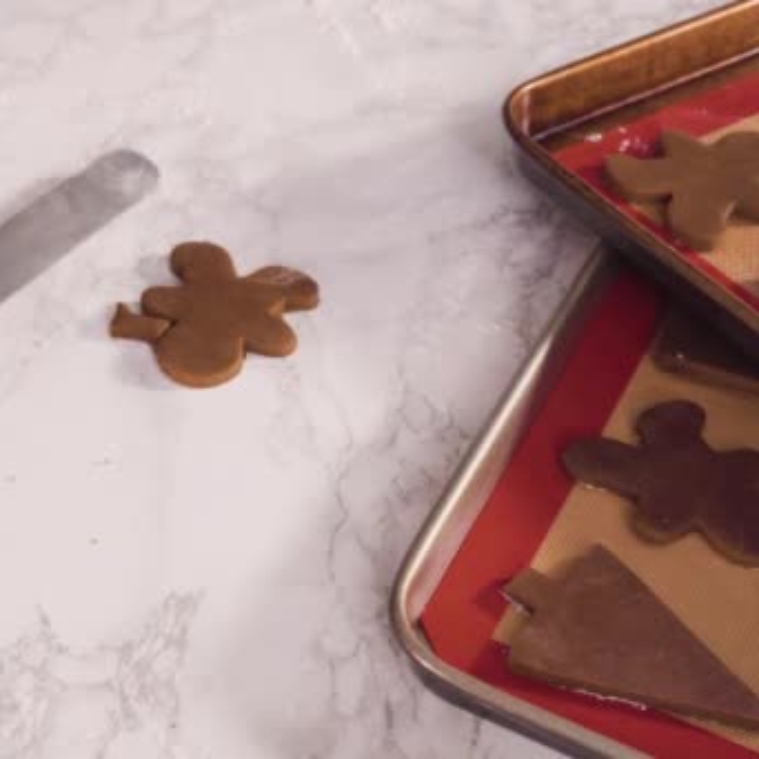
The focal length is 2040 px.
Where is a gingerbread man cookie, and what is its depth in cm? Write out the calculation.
Location: (216, 316)
Endpoints: (114, 336), (318, 294)
Size in the image = √((318 - 114)² + (336 - 294)²) = 208 px
Physical size ≈ 7.1 cm
Distance from the camera = focal length · physical size / size in the image = 2040 · 7.1 / 208 = 69.6 cm
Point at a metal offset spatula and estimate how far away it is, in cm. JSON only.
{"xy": [7, 258], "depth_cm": 71.2}
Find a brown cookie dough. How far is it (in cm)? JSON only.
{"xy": [622, 644], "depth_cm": 61.5}
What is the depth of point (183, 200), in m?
0.740
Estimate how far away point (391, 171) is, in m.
0.753
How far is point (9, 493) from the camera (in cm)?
65.7
